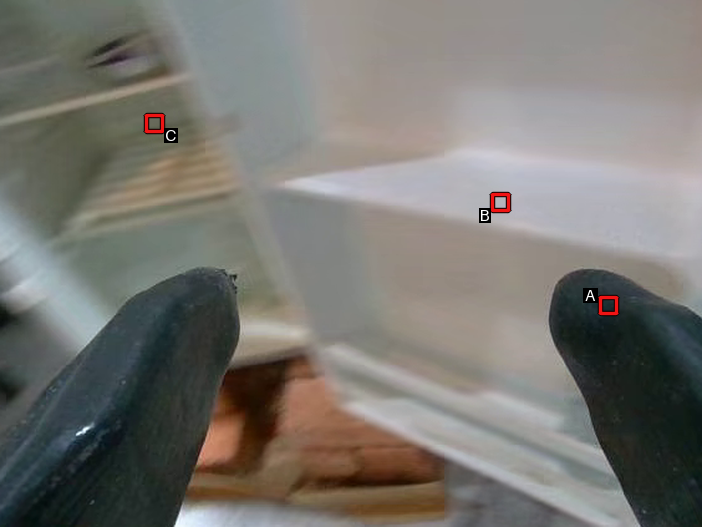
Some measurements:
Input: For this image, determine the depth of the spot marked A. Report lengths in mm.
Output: 82
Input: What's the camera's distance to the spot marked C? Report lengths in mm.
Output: 919
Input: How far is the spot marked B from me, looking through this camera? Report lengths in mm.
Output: 336
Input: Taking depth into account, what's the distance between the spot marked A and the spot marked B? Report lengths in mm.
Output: 265
